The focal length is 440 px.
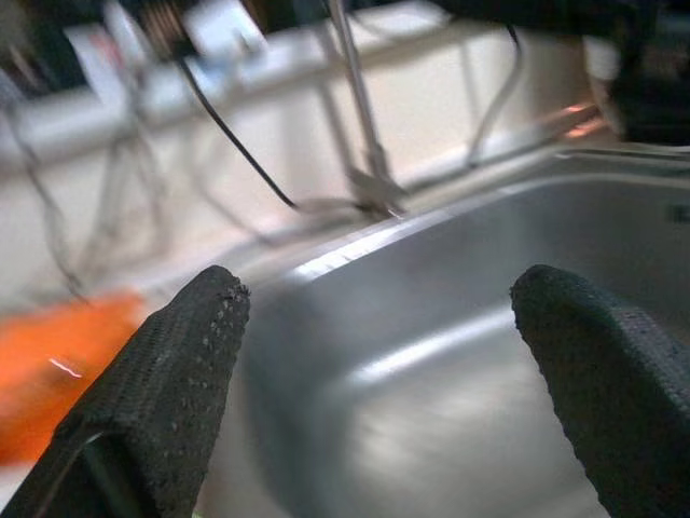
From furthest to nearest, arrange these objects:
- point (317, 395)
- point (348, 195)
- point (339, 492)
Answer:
point (348, 195) > point (317, 395) > point (339, 492)

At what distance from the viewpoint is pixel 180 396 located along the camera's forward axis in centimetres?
6.7

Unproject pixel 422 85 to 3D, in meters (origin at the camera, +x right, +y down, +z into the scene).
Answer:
(0.097, -0.228, 0.569)

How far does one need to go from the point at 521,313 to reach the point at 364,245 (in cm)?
41.0

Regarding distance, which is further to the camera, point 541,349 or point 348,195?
point 348,195

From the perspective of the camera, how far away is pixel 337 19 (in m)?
0.457

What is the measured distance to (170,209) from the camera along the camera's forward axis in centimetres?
52.2

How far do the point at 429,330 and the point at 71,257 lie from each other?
1.424 ft

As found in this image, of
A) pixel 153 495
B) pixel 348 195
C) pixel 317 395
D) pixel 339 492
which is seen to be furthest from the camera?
pixel 348 195

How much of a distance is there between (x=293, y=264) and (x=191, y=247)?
0.467 feet

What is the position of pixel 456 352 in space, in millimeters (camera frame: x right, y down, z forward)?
(135, 116, 544)

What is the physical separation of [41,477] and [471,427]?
17.79 inches

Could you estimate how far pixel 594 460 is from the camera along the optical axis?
7.4cm

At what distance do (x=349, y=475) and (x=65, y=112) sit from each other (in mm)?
462

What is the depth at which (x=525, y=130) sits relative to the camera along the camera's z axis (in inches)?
24.75

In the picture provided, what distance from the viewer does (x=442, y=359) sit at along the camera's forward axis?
0.537 m

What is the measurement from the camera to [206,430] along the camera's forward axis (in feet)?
0.247

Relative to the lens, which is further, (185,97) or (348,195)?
(348,195)

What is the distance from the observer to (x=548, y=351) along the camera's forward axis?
88 millimetres

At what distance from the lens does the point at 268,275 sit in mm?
499

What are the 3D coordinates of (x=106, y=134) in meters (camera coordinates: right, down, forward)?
(-0.255, -0.132, 0.457)

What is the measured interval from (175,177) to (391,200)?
256 mm

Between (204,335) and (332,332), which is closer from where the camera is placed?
(204,335)
